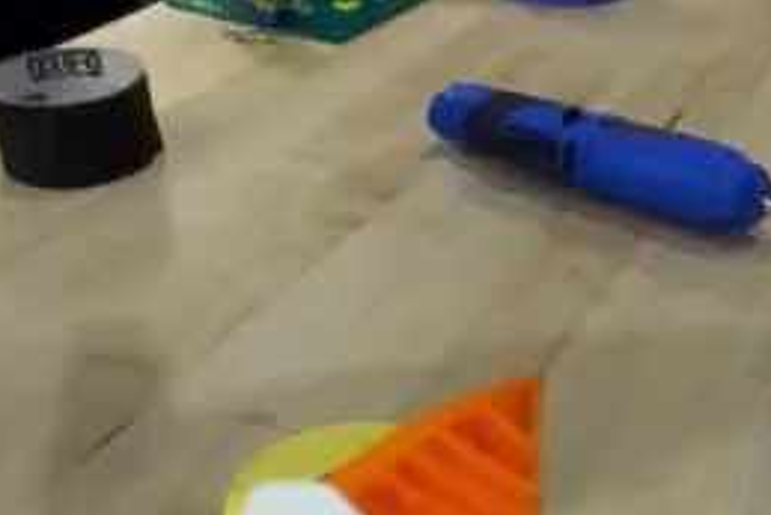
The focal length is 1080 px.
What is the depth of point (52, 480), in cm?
40.6
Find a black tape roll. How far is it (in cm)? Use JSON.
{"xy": [72, 105], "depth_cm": 57.0}
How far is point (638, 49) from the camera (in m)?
0.788
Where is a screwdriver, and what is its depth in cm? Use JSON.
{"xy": [662, 174], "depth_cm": 55.7}
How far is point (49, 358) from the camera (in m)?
0.467
